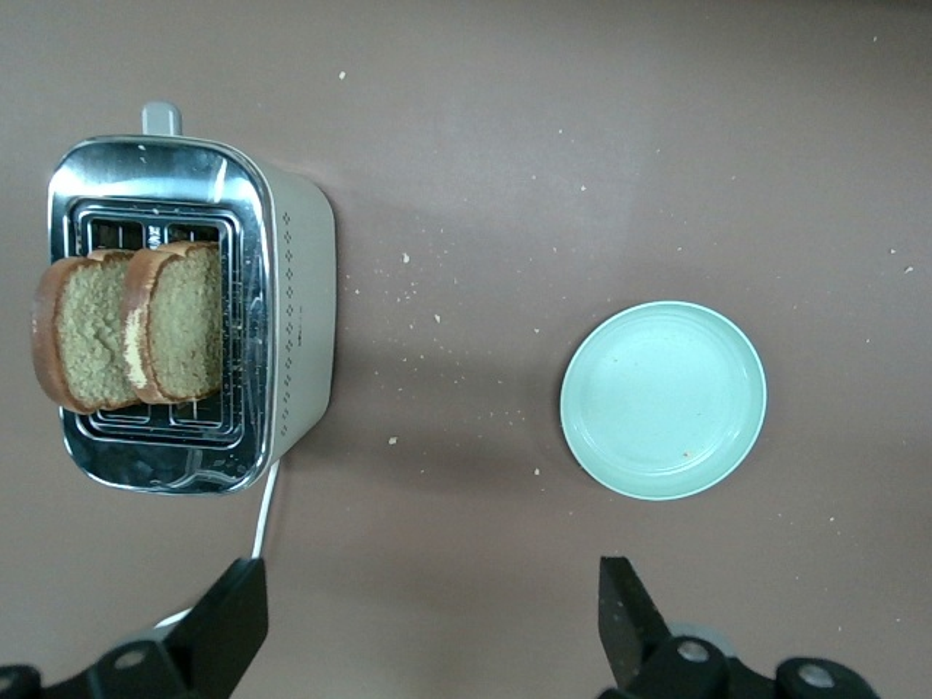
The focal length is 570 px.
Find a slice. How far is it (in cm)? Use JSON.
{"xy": [172, 312], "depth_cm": 35.5}
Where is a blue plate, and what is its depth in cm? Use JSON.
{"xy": [664, 386], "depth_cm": 56.2}
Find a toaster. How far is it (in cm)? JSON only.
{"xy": [131, 192], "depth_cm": 36.6}
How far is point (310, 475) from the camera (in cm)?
59.1
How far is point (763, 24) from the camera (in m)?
0.51
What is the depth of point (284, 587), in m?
0.61
